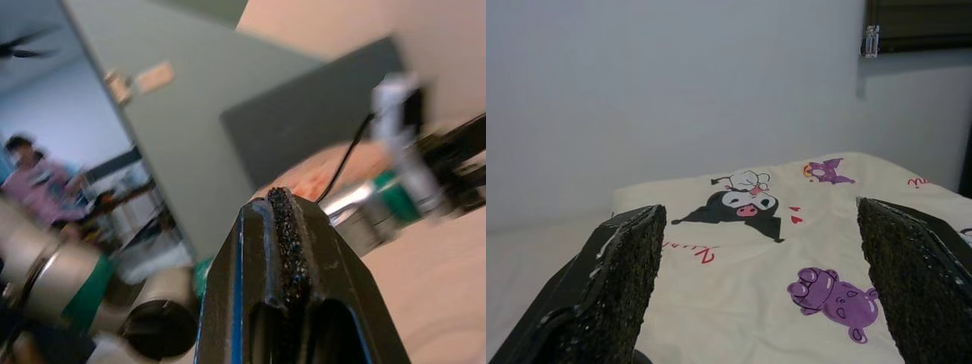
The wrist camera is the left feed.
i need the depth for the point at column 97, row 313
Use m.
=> 0.271 m.
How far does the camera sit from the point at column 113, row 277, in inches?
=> 11.6 in.
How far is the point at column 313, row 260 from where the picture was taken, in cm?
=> 6.5 cm.
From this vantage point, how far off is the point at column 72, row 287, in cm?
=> 26.5 cm.
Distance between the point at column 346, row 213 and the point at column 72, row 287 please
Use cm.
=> 24.2 cm.
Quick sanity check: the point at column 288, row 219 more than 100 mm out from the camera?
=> Nope.
